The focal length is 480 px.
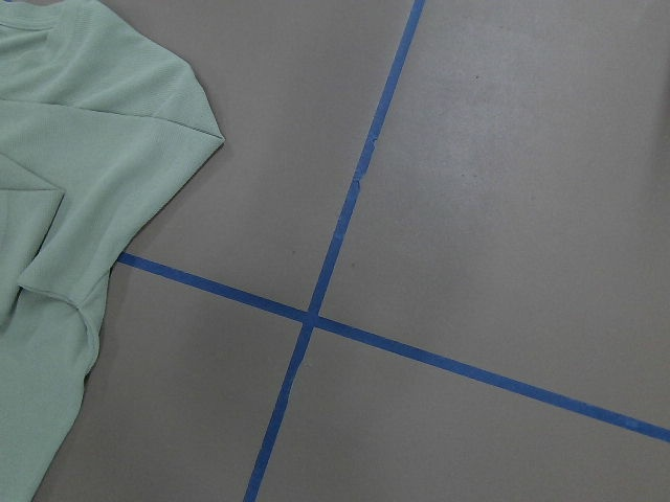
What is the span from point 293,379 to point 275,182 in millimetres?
177

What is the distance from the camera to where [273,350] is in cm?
41.7

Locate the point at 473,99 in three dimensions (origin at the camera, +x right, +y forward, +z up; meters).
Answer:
(0.129, 0.455, 0.141)

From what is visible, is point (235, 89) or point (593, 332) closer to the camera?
point (593, 332)

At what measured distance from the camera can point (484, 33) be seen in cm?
46.7

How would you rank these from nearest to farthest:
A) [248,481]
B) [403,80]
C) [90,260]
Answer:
[248,481] < [90,260] < [403,80]

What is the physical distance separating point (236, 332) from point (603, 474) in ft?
1.071

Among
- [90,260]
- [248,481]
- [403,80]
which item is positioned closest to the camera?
[248,481]

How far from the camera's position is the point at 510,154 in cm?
44.4

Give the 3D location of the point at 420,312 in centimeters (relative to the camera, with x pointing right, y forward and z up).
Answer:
(7.3, 42.0, -5.5)

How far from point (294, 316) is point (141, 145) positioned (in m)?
0.215

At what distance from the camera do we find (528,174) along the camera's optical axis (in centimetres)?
44.0

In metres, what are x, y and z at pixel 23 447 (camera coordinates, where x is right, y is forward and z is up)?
(-0.264, 0.406, -0.167)

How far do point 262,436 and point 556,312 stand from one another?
272 mm

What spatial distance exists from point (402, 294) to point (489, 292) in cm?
7.6

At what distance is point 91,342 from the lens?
0.414 meters

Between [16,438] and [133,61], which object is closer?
[16,438]

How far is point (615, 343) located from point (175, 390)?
0.377 m

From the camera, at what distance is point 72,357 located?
0.418m

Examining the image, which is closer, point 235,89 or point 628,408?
point 628,408

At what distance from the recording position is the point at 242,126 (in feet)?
1.498

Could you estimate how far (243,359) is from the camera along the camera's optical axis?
1.367 feet

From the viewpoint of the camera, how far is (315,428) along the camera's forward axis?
0.405 meters
